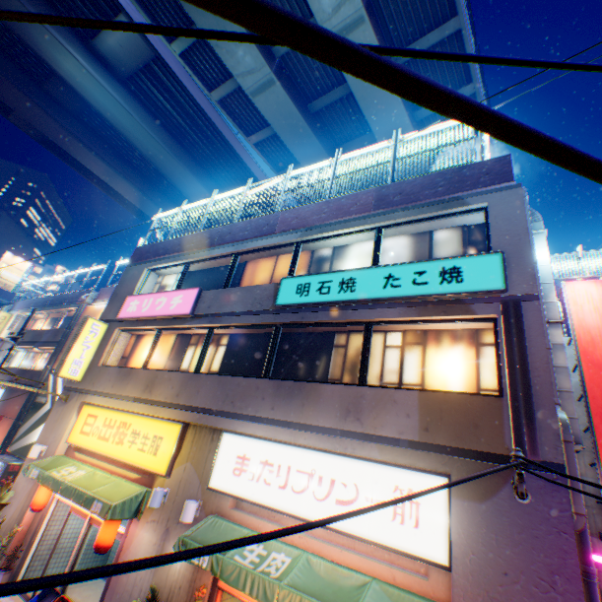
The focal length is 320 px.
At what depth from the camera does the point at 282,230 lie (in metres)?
10.9

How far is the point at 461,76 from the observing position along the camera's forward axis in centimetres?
1692

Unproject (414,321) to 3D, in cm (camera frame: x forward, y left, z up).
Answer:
(719, -259, -47)

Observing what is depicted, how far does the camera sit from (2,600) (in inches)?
354

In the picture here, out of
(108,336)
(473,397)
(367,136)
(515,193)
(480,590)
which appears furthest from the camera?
(367,136)

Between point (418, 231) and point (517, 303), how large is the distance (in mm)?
4058

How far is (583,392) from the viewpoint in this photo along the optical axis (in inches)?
249

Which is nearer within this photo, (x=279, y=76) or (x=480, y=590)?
(x=480, y=590)

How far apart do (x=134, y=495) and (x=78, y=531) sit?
18.5 ft

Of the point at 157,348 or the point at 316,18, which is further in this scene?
the point at 316,18

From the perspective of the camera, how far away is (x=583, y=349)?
6.61 meters

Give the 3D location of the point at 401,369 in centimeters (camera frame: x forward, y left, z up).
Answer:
(733, -234, -160)

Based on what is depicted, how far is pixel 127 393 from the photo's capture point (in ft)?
35.8

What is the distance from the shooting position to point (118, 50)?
2007 cm

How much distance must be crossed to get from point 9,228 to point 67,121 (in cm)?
7294

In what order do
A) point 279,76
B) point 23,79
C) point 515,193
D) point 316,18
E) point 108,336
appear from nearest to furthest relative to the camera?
point 515,193
point 108,336
point 316,18
point 279,76
point 23,79

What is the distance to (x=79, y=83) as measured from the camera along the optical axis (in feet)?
69.5

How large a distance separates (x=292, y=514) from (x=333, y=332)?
429cm

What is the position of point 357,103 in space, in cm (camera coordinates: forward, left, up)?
(1914, -344, 1208)

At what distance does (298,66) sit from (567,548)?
71.6 feet

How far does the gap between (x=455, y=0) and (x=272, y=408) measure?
749 inches

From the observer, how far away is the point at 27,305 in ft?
92.5

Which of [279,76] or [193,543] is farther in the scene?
[279,76]
